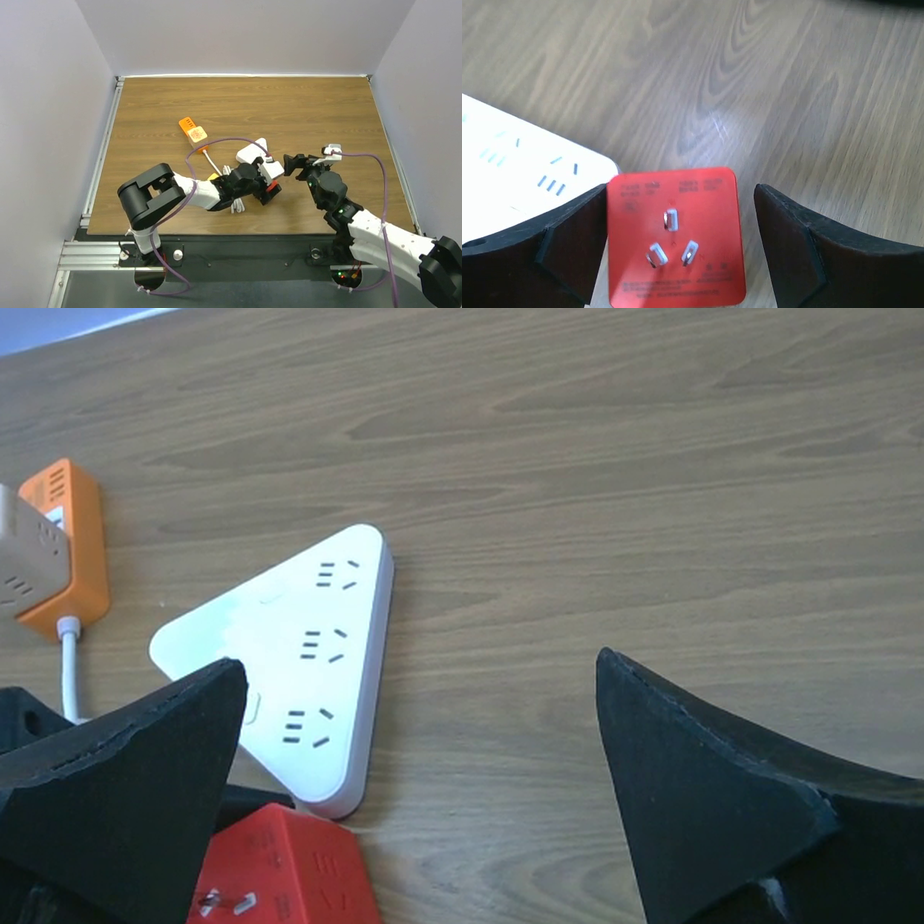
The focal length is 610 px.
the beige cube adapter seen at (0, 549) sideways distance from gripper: Left 0.251 metres.
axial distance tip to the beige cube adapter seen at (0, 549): 0.164 metres.
